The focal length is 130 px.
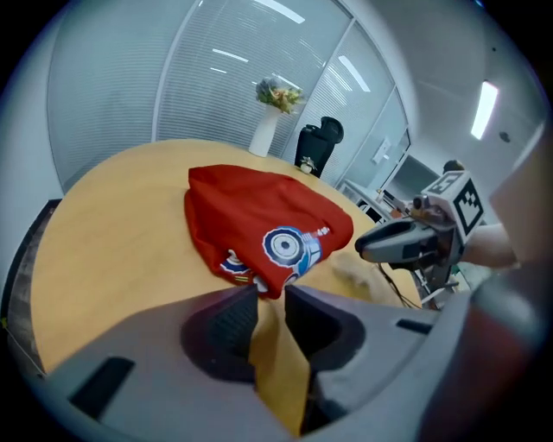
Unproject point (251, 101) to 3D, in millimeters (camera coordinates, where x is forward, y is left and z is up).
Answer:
(752, 174, 879)

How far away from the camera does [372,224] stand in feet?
1.698

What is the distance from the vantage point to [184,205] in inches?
6.68

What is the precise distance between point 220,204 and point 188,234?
55 millimetres

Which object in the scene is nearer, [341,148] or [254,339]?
[254,339]

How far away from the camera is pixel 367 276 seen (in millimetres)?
208

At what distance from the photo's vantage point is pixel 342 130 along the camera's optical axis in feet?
2.439

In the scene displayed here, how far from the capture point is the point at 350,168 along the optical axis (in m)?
1.734

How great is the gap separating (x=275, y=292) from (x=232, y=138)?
111.5 centimetres

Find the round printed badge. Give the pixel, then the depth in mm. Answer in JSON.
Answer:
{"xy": [284, 246], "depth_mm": 125}

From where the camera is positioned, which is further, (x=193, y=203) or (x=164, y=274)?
(x=193, y=203)

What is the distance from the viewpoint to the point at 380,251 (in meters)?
0.137

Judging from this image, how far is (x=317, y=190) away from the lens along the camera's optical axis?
52.0cm

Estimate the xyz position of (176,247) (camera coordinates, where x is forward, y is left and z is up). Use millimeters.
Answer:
(120, 106, -29)

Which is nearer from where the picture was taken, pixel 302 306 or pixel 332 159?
pixel 302 306

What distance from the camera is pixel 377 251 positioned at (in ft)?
0.460

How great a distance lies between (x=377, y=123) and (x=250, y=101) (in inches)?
70.16

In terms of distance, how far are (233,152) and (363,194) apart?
146.7 cm
